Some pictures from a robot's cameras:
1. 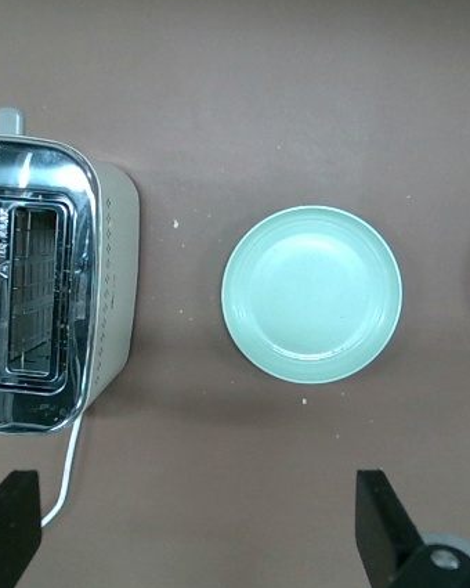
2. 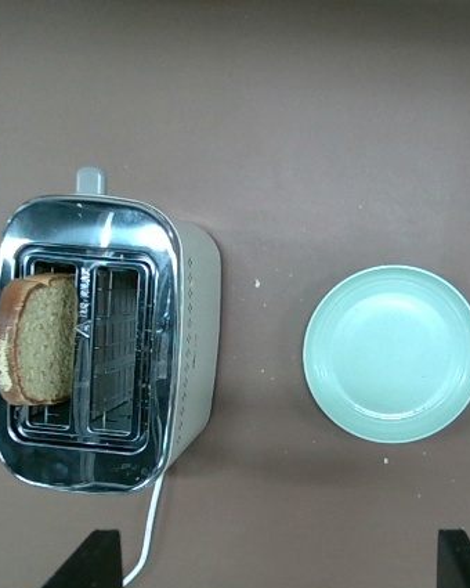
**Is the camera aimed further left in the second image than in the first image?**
yes

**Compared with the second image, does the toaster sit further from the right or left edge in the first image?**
right

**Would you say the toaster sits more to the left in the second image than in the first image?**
no

